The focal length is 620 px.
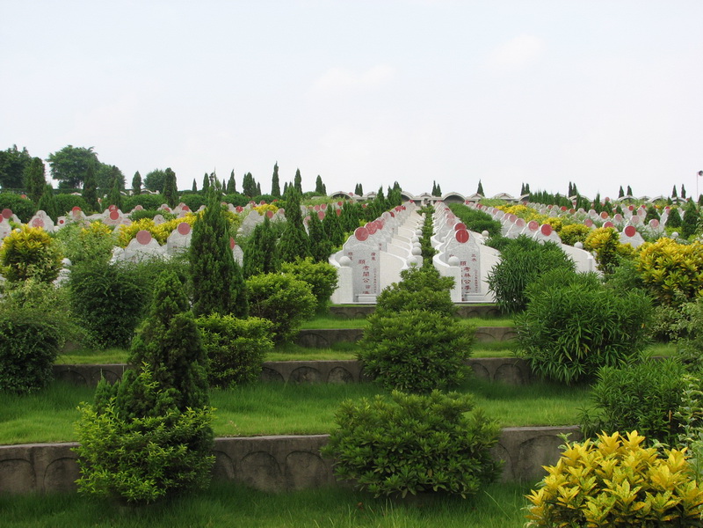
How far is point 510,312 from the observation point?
1006cm

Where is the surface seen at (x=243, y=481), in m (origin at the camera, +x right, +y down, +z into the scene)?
(-0.87, 1.76, 4.99)

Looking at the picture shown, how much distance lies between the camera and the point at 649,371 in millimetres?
5129

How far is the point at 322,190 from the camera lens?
63.7 metres

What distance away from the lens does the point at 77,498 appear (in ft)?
15.3

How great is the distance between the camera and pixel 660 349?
779 centimetres

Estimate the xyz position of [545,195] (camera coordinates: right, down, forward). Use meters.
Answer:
(15.65, -5.50, 49.91)

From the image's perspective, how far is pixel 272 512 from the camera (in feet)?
15.1

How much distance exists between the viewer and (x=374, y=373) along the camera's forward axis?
22.4 feet

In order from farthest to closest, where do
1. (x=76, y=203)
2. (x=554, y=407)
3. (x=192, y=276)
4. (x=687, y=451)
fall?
(x=76, y=203), (x=192, y=276), (x=554, y=407), (x=687, y=451)

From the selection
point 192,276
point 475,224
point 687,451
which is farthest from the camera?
point 475,224

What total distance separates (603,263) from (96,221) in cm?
1570

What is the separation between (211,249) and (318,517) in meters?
3.80

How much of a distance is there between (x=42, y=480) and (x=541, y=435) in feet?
13.4

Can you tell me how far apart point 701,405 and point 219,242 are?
522cm

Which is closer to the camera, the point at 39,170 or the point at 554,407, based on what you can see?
the point at 554,407

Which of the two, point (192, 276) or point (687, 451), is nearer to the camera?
point (687, 451)

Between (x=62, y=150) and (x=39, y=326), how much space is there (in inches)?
2704

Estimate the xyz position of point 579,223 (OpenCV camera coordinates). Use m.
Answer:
(8.23, -1.44, 22.31)

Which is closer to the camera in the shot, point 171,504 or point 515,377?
point 171,504

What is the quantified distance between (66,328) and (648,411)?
569 cm

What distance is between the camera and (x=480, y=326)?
29.2 feet

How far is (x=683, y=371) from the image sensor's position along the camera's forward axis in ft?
17.2
